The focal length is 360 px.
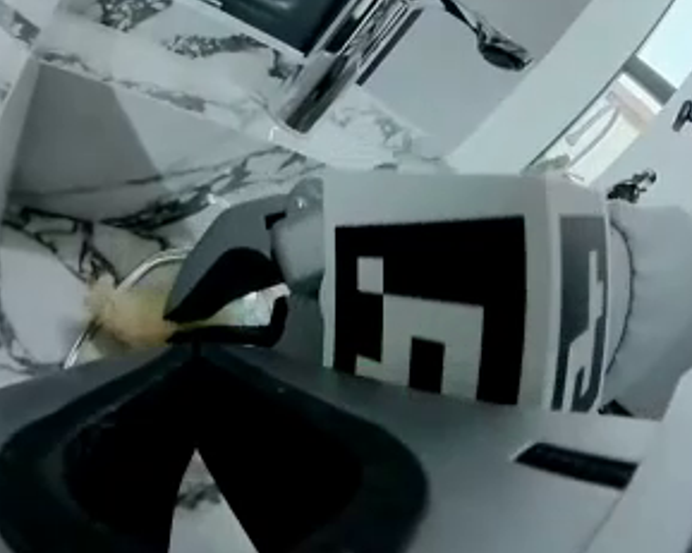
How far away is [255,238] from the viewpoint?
16.3 cm

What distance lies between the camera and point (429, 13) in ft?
1.893

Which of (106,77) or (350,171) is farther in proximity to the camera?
(106,77)

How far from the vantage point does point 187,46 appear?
0.218 metres

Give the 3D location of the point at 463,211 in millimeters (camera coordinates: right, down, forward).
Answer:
(25, -13, 80)

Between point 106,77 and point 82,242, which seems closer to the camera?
point 106,77

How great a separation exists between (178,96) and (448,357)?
205mm

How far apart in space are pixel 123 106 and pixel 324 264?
0.159 meters

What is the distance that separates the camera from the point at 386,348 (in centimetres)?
9.6

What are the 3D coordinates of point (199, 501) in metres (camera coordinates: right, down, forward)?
(-0.077, 0.146, 0.211)

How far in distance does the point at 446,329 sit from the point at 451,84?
0.579 metres

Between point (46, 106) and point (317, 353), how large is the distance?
0.196 metres

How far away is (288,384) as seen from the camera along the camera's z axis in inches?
3.47

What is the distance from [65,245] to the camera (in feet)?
0.696

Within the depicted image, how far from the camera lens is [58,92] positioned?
13.7 centimetres

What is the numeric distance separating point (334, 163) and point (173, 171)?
132 millimetres

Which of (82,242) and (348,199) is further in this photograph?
(82,242)

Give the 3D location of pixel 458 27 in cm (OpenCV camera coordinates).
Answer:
(21.8, -38.6, 54.3)

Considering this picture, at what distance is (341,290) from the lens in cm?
10.6

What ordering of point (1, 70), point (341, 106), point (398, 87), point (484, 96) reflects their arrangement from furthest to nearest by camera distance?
1. point (398, 87)
2. point (484, 96)
3. point (341, 106)
4. point (1, 70)

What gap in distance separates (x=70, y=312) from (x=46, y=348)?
3.1cm

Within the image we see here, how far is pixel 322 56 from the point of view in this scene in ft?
0.789

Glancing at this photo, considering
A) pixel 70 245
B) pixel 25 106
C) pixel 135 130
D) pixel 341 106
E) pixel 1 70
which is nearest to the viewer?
pixel 1 70
